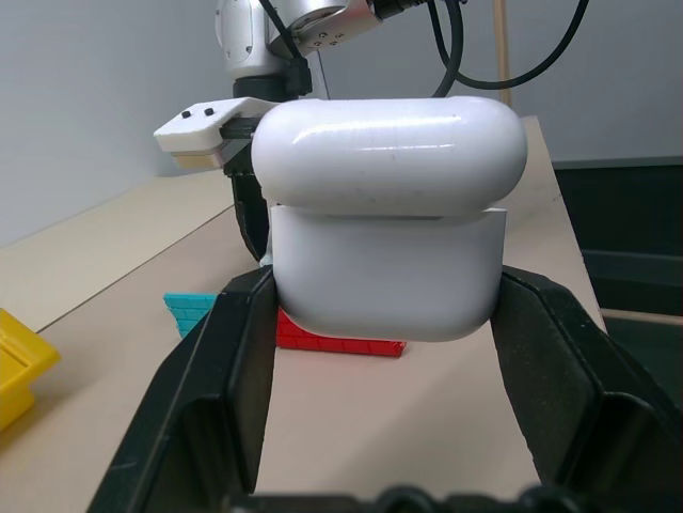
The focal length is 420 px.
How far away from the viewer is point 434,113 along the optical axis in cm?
7.0

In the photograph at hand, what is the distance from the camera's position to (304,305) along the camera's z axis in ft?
0.29

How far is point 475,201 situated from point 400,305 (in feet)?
0.09

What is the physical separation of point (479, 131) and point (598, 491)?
2.33 inches

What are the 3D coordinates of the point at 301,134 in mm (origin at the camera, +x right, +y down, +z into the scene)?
(-7, -21, 73)

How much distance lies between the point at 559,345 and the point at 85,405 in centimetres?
23.4

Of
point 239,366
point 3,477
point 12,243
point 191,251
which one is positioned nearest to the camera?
point 239,366

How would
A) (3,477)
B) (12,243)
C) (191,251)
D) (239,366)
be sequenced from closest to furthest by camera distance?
(239,366) → (3,477) → (191,251) → (12,243)

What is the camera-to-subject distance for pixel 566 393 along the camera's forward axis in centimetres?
6.4

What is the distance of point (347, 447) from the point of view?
15.3 cm

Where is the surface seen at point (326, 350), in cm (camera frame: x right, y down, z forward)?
(-0.8, 4.6, 21.1)

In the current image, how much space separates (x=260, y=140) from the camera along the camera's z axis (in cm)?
7.6

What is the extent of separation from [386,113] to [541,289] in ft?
0.14

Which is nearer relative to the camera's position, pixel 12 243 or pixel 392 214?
pixel 392 214

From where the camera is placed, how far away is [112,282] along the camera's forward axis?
1.268 ft

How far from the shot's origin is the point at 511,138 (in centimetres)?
7.0

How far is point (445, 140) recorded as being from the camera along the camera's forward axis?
0.07m

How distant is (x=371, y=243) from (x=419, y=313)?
18mm

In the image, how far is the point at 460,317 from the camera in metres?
0.09

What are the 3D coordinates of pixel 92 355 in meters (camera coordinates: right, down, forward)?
(-0.160, 0.063, 0.266)

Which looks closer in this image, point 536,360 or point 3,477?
point 536,360

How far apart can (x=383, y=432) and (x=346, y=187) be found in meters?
0.11

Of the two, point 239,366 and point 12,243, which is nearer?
point 239,366
